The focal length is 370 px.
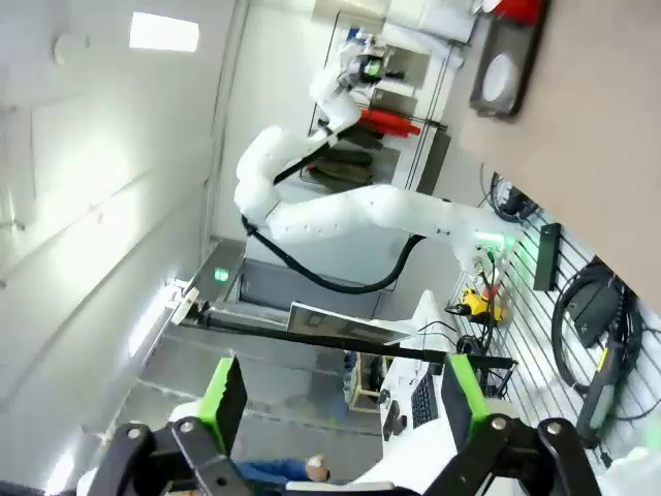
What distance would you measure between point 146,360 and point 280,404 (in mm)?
1460

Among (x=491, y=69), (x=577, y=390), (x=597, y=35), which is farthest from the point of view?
(x=491, y=69)

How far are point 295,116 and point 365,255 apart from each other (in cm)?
185.9

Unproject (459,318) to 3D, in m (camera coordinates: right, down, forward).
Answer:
(0.381, 0.193, 1.109)

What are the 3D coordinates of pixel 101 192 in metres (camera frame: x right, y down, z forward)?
(-1.753, -0.478, 2.406)

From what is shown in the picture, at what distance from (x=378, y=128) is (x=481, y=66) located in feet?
10.40

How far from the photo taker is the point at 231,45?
3759mm

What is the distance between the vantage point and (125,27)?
209.9 cm

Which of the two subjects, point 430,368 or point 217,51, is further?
point 217,51

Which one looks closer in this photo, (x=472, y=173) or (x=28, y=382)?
(x=28, y=382)

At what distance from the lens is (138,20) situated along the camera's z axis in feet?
7.24

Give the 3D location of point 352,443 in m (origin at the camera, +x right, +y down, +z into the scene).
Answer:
(0.150, 1.672, 3.069)

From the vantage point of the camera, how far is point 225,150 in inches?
168.44

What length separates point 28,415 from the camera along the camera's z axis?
179.1 centimetres

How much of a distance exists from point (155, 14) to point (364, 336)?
9.846 feet

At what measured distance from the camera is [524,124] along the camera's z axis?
0.67 m

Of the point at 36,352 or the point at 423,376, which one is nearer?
the point at 423,376

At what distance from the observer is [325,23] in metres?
3.63

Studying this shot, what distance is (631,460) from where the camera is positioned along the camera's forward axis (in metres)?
0.32

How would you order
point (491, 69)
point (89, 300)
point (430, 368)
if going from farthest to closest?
point (89, 300)
point (430, 368)
point (491, 69)

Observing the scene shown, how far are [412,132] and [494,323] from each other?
3432 millimetres

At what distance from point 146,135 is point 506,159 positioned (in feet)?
9.81

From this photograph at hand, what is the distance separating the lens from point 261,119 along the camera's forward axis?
13.505 ft
